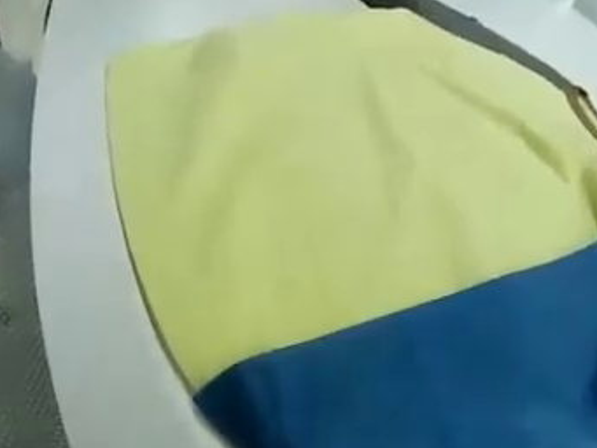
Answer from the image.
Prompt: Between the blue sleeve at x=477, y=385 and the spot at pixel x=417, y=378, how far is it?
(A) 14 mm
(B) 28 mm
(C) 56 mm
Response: (B) 28 mm

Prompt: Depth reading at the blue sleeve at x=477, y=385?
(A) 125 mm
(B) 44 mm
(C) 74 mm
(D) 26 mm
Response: (A) 125 mm

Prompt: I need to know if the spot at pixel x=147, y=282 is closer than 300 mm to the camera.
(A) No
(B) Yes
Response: (B) Yes

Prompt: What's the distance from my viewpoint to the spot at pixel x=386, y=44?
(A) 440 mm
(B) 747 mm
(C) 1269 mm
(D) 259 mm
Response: (D) 259 mm

